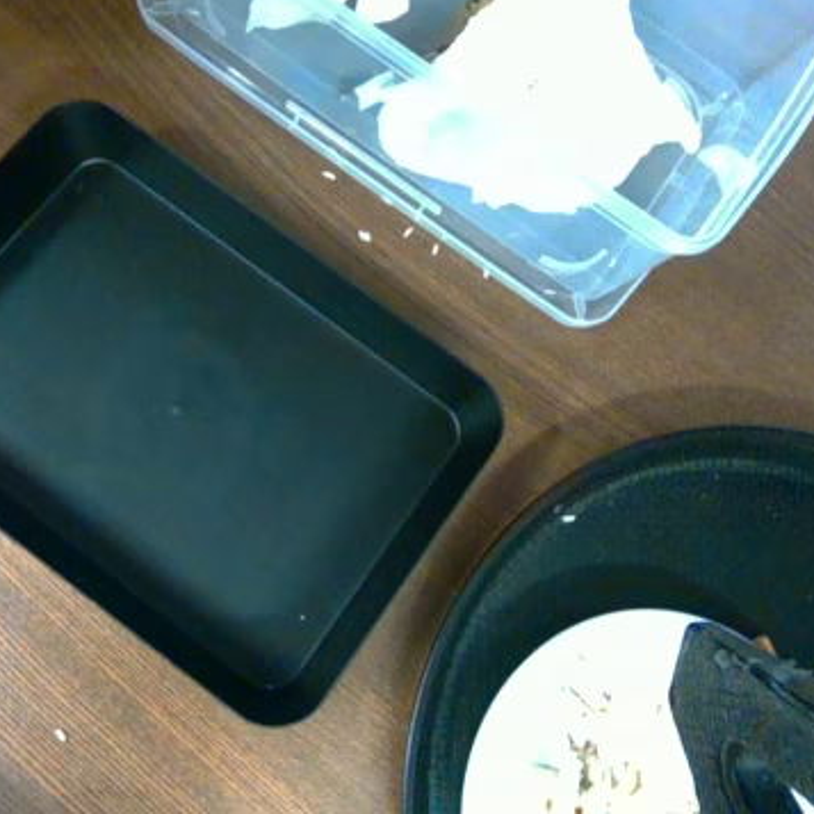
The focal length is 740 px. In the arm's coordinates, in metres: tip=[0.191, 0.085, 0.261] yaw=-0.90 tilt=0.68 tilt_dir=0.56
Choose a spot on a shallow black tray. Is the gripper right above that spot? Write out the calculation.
Shallow black tray: at (215, 436)
Where the gripper would land: (266, 597)
Gap right in the image: about -0.027 m
Gap up in the image: about 0.078 m
Image right, in the arm's axes = (cos(yaw), sin(yaw)) = (cos(-0.90), sin(-0.90)) = (0.622, -0.783)
Image up, in the arm's axes = (-sin(yaw), cos(yaw)) = (0.783, 0.622)
Move = gap right * image right + gap up * image up = -0.027 * (0.622, -0.783) + 0.078 * (0.783, 0.622) = (0.044, 0.070) m
Goal = tip + move = (0.191, 0.085) + (0.044, 0.070) = (0.235, 0.155) m
Length of the move = sqrt(0.044^2 + 0.070^2) = 0.083 m
Lined up (within 0.02 m)? 0.083 >= 0.02, so no
